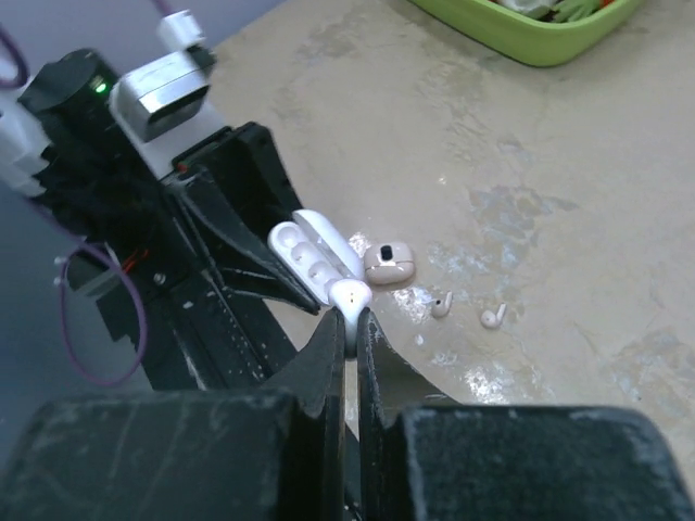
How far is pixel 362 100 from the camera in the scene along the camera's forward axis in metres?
0.58

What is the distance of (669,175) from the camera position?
46.1 centimetres

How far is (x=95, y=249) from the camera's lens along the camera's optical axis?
0.52 meters

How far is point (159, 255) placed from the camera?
1.698ft

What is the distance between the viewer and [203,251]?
0.970 feet

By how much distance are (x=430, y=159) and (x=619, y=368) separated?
0.30 m

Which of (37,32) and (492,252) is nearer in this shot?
(492,252)

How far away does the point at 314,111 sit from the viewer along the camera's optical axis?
0.59 metres

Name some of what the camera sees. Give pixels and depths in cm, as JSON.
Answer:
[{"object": "open case", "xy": [310, 255], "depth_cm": 28.6}]

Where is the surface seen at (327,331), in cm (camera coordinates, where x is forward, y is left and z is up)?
(11.7, 0.8, -1.8)

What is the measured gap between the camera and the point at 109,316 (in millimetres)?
499

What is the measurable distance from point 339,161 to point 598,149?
1.008ft

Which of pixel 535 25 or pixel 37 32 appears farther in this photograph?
pixel 37 32

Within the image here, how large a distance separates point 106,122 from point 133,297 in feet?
0.89

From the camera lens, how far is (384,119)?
0.56m

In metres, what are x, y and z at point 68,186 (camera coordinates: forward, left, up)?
(0.345, 0.235, 0.066)

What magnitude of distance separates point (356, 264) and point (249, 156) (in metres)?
0.10

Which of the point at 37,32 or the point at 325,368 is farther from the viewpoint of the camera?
the point at 37,32
